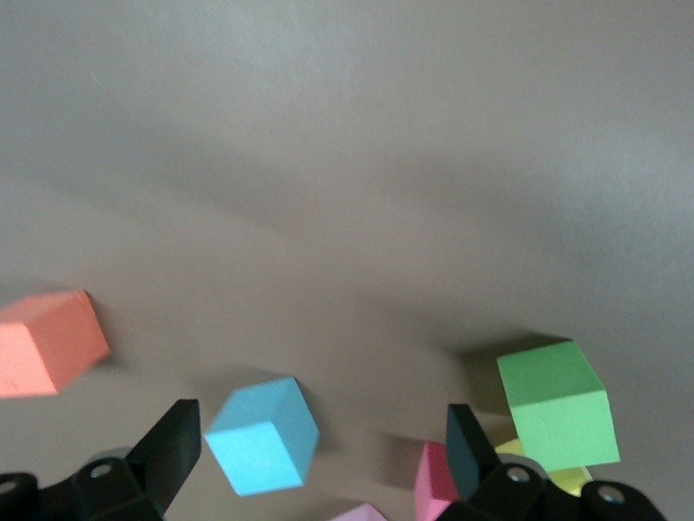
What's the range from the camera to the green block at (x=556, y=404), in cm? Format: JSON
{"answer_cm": 27}

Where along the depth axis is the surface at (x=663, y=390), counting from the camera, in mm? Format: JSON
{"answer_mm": 326}

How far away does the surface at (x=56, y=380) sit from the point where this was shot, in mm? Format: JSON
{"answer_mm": 317}

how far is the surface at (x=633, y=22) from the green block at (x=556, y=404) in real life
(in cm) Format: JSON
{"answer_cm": 24}

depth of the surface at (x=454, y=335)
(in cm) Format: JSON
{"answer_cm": 33}

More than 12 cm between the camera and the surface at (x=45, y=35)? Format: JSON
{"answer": true}

